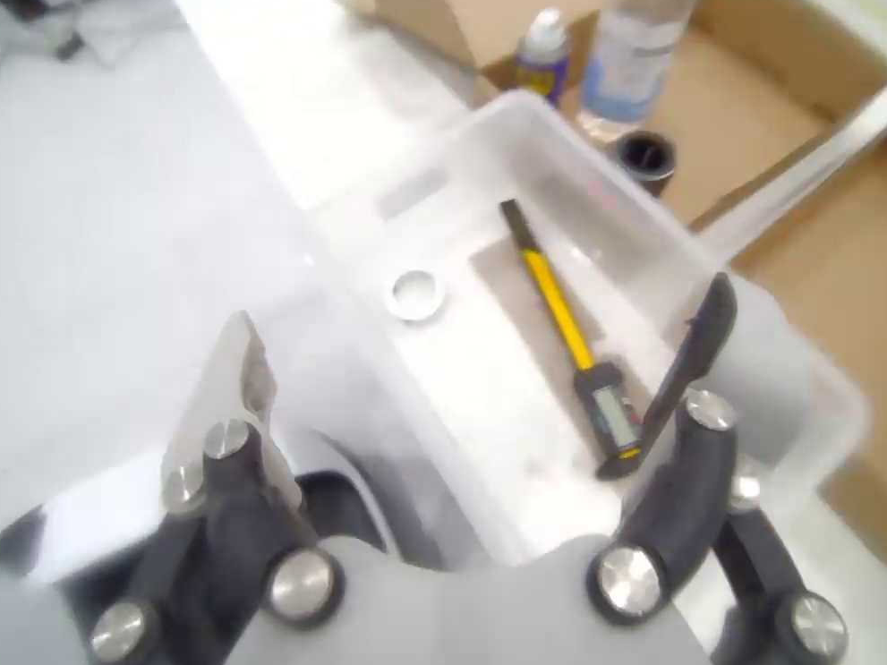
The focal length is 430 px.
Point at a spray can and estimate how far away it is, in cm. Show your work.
Location: (545, 48)
Opposite edges: (517, 51), (569, 59)
Apparent span = sqrt((569 - 517)^2 + (59 - 51)^2) = 53 px
True span ≈ 4.1 cm
Distance from the camera = focal length * true span / apparent span = 430 * 4.1 / 53 = 33.3 cm
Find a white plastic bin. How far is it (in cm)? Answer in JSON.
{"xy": [636, 271], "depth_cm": 31.5}
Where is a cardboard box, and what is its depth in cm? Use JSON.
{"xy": [763, 78], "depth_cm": 43.8}
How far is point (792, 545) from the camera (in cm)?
26.9
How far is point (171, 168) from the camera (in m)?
1.442
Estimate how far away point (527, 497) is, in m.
0.289
